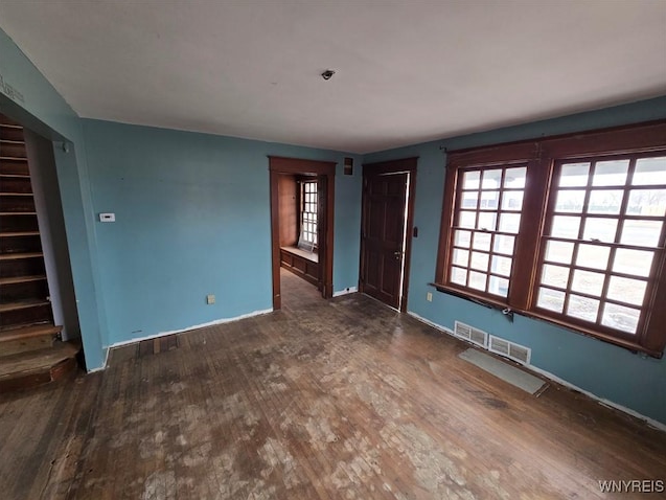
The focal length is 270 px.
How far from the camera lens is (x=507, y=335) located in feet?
9.35

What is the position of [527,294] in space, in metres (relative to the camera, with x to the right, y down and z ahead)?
(1.94, 0.44, 2.69)

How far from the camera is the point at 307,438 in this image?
1890mm

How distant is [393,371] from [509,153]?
8.06 ft

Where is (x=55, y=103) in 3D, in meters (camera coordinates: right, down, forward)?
(-1.95, -1.03, 1.89)

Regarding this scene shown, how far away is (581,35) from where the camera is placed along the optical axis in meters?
1.22

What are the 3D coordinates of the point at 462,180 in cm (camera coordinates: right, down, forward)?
(153, -82, 319)

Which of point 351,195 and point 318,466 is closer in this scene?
point 318,466

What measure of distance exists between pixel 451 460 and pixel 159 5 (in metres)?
2.83

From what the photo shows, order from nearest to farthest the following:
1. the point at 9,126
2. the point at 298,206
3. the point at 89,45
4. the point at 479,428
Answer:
1. the point at 89,45
2. the point at 479,428
3. the point at 9,126
4. the point at 298,206

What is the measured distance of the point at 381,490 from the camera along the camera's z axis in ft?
5.11

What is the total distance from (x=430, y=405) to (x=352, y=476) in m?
0.91

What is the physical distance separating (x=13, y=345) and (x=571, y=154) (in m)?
5.26

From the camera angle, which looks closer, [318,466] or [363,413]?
[318,466]

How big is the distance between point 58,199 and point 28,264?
792 mm

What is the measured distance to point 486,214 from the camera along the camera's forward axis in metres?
3.00

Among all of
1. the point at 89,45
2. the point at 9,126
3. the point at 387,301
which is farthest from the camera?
the point at 387,301

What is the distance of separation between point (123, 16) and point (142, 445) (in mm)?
2433

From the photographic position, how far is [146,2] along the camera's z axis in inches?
41.2

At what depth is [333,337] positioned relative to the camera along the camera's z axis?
3.29 m

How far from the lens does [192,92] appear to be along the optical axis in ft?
6.37

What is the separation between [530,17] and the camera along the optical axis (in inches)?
43.5

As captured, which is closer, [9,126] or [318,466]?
[318,466]
